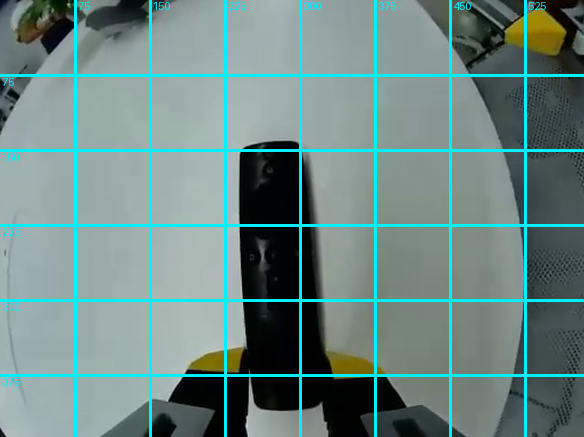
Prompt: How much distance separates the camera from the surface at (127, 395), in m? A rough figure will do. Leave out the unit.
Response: 0.11

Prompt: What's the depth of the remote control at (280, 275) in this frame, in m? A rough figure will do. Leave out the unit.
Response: 0.11

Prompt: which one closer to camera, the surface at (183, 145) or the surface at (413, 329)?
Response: surface at (413, 329)

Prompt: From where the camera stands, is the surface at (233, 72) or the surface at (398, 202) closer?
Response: surface at (398, 202)

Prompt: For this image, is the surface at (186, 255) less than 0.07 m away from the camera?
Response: no

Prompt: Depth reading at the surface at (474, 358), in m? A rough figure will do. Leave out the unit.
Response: 0.11

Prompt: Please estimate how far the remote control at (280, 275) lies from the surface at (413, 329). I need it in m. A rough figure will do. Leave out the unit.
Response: 0.09

